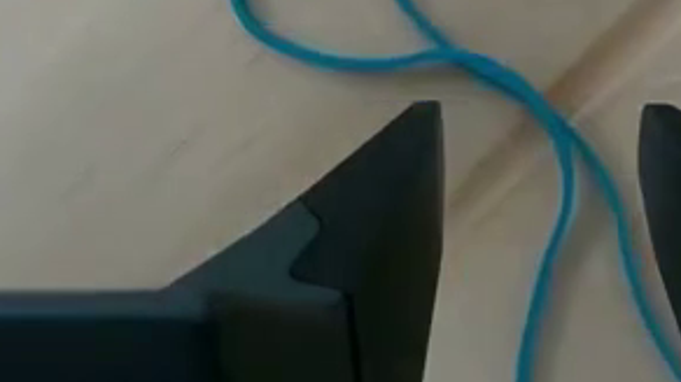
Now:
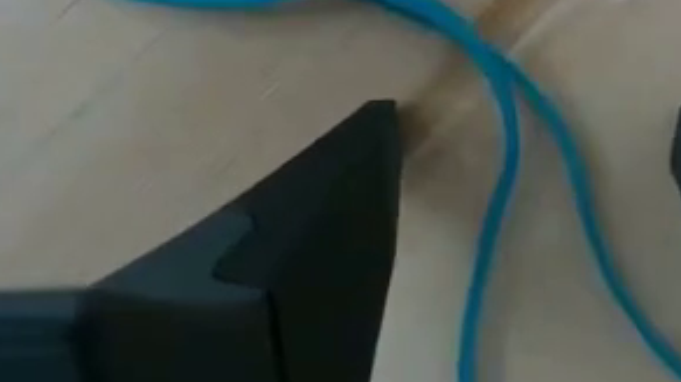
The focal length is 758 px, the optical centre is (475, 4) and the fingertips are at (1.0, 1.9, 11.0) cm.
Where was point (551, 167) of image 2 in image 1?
[602, 216]
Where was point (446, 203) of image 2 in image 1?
[517, 240]
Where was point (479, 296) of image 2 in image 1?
[538, 319]
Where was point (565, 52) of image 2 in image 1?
[615, 123]
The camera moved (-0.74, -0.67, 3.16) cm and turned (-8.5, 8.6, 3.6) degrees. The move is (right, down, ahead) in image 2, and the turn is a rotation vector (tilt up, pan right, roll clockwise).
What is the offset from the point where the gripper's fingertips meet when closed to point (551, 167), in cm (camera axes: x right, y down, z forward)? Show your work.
In image 1: (602, 216)
Lens distortion: small
With the camera's turn undone = (602, 216) rotated by (8.5, -8.6, -3.6) degrees = (494, 92)
Parallax in y = 92 - 167 = -75 px
Pixels from centre = 92 - 4 = 88 px
Depth = (focal length * move down - pixels from centre * move ahead) / parallax = (758 * (-0.67) - 88 * 3.16) / (-75) = (-507.86 - 278.08) / (-75) = -785.94 / (-75) = 10.5 cm
Right of the camera = (x - centre x) * depth / focal length = (551 - 475) * 10.5 / 758 = 1.1 cm
Down from the camera = (y - centre y) * depth / focal length = (167 - 4) * 10.5 / 758 = 2.3 cm
Offset = (right, down, depth) - fingertips = (1.1, 2.3, 10.5) - (1.0, 1.9, 11.0) = (0.1, 0.4, -0.5) cm
Between the fingers? yes
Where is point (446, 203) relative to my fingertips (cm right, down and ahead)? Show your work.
In image 1: (517, 240)
Lens distortion: small
With the camera's turn undone = (517, 240) rotated by (8.5, -8.6, -3.6) degrees = (414, 122)
Parallax in y = 122 - 203 = -81 px
Pixels from centre = 122 - 4 = 118 px
Depth = (focal length * move down - pixels from centre * move ahead) / parallax = (758 * (-0.67) - 118 * 3.16) / (-81) = (-507.86 - 372.88) / (-81) = -880.74 / (-81) = 10.9 cm
Right of the camera = (x - centre x) * depth / focal length = (446 - 475) * 10.9 / 758 = -0.4 cm
Down from the camera = (y - centre y) * depth / focal length = (203 - 4) * 10.9 / 758 = 2.9 cm
Offset = (right, down, depth) - fingertips = (-0.4, 2.9, 10.9) - (1.0, 1.9, 11.0) = (-1.4, 1.0, -0.1) cm
Between the fingers? yes
